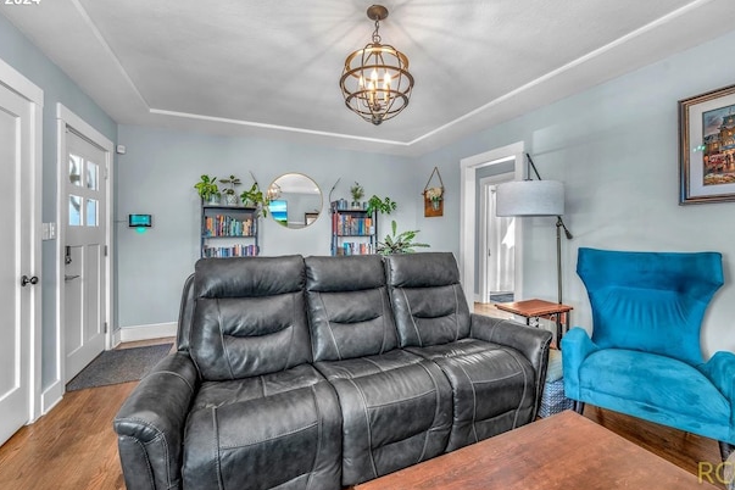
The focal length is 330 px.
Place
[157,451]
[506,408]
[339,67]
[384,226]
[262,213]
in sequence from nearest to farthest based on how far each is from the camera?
[157,451] → [506,408] → [339,67] → [262,213] → [384,226]

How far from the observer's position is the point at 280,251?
4.60 metres

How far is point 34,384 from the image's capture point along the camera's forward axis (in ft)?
7.18

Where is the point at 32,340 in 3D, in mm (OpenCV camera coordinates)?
(-2120, 607, 2157)

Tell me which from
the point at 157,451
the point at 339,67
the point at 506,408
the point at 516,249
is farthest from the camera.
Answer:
the point at 516,249

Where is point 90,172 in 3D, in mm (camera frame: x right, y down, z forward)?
(-2588, -678, 3195)

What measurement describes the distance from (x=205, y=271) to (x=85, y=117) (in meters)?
2.28

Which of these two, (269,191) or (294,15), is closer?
(294,15)

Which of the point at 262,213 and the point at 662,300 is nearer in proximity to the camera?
the point at 662,300

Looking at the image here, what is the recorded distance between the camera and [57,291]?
2473 mm

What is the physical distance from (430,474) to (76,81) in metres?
3.71

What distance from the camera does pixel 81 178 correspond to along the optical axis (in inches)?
118

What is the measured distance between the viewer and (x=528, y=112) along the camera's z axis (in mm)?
3394

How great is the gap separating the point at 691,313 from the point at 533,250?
1462mm

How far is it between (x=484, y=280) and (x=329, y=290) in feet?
13.7

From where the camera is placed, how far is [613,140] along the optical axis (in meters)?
2.67

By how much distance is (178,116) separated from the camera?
3661 mm

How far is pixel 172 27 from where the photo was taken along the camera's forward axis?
2.20 m

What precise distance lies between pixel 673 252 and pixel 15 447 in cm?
422

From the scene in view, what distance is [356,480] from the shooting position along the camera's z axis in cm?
148

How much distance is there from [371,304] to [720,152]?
2.43 m

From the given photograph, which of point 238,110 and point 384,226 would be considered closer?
point 238,110

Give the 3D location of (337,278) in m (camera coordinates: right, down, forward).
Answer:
(-0.19, 0.22, 2.16)
